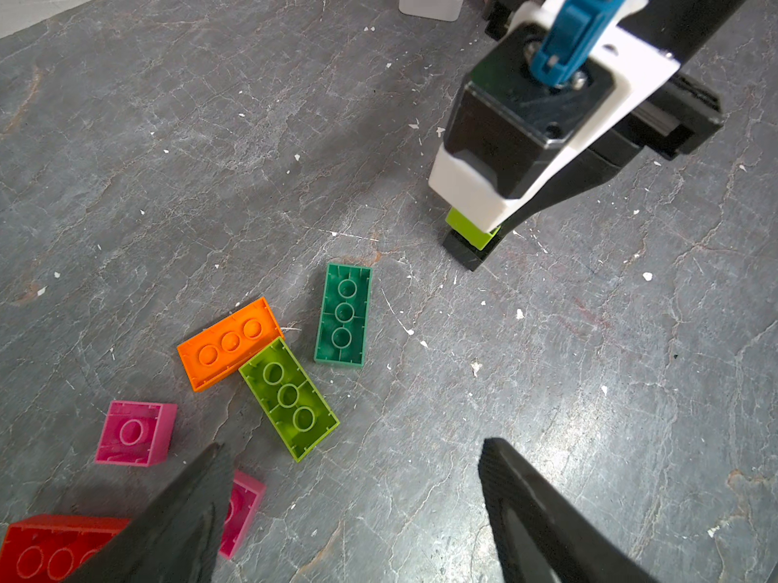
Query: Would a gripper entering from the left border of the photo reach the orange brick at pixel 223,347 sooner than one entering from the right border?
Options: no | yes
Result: yes
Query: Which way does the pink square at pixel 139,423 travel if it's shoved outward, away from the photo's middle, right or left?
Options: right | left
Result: left
